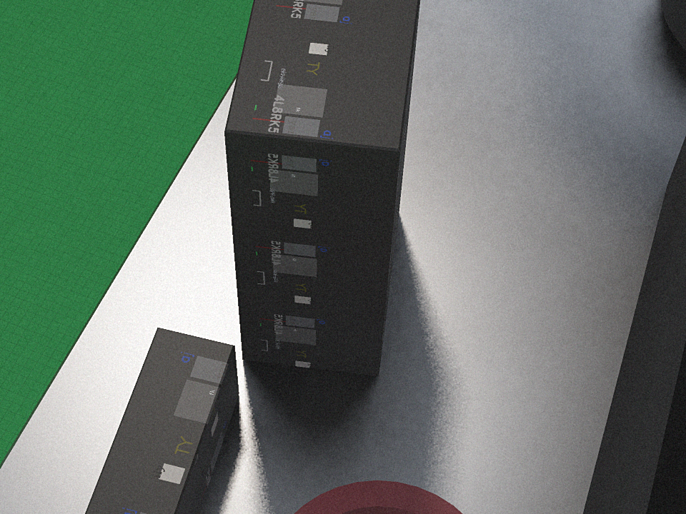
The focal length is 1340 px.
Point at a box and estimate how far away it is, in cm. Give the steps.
Position in the image: (319, 177)
Edges: (227, 171), (401, 188)
Size in pixels = √((401 - 227)² + (188 - 171)²) = 175 px
True size ≈ 6.7 cm
Distance = focal length · true size / size in pixels = 1340 · 6.7 / 175 = 51.3 cm
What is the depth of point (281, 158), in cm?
50.0
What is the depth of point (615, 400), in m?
0.601
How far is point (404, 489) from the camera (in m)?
0.574
